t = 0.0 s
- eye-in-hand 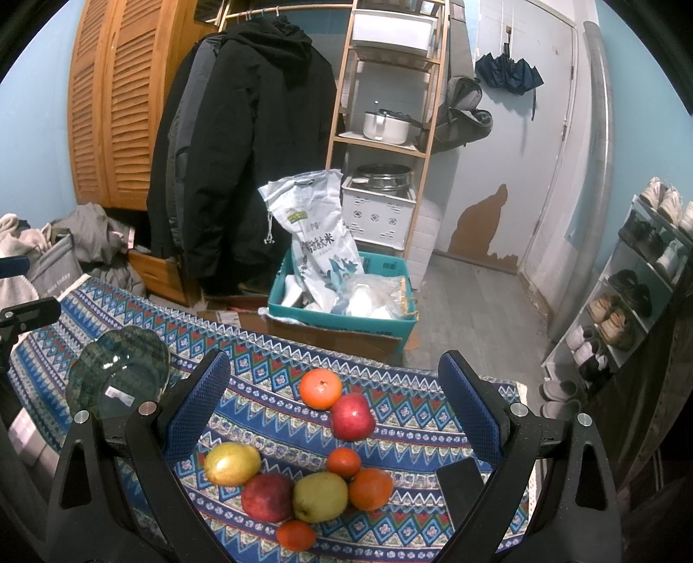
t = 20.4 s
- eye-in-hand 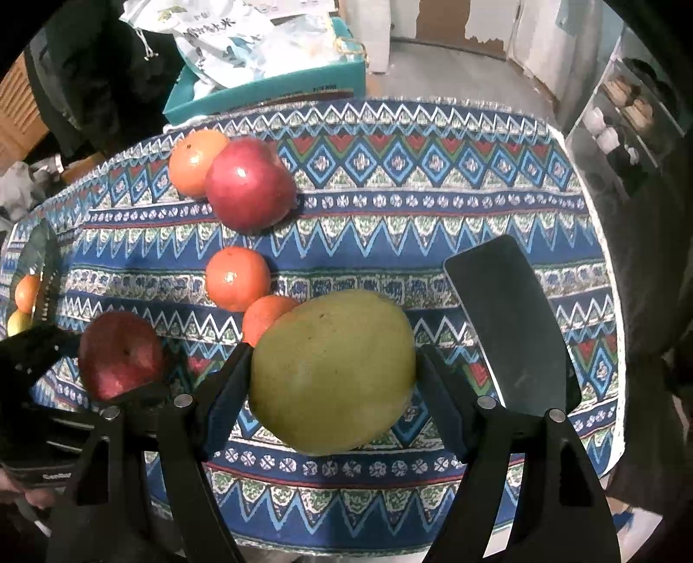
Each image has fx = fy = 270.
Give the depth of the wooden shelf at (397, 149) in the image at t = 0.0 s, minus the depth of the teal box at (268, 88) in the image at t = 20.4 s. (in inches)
14.4 in
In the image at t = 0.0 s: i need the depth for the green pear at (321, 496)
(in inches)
About 9.3 in
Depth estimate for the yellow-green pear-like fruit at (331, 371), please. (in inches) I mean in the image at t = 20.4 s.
About 3.4 in
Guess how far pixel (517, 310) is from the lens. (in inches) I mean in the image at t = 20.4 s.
About 6.5 in
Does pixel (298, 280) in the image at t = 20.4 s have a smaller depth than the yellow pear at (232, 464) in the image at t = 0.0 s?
Yes
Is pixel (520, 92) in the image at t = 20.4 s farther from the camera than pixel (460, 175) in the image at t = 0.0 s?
No
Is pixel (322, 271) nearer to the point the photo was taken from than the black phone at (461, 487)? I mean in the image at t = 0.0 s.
No
